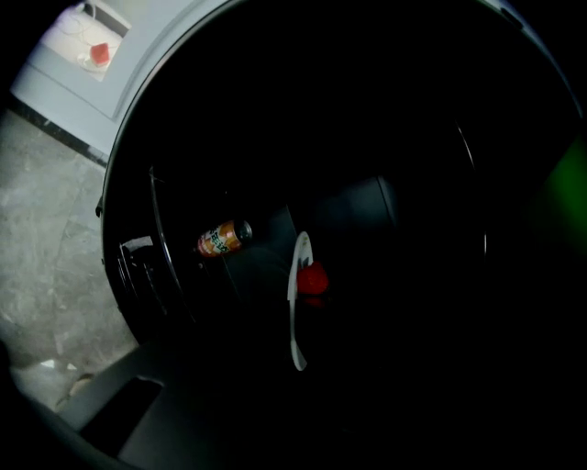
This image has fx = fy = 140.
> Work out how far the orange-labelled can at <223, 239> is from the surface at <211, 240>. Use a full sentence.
distance from the orange-labelled can at <223, 239> to the surface at <211, 240> is roughly 3.4 centimetres
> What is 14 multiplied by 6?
14 multiplied by 6 is 84.
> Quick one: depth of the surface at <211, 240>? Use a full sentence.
In this image, the depth of the surface at <211, 240> is roughly 26.2 centimetres.
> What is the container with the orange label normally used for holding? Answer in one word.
Drinks
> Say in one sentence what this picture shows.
A very dark view shows a small orange-labelled container, a thin white object and a red item on a black surface, with a grey floor at the left.
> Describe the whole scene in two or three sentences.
Most of the view is very dark, with a black surface holding an orange-labelled container, a long thin white object and something red beside it. On the left there is a pale grey marbled floor, and a light-coloured piece of furniture or panel is at the top left. A patch of green shows at the right edge.
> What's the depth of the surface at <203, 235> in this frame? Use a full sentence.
The camera sees the surface at <203, 235> at a depth of 27.1 centimetres.
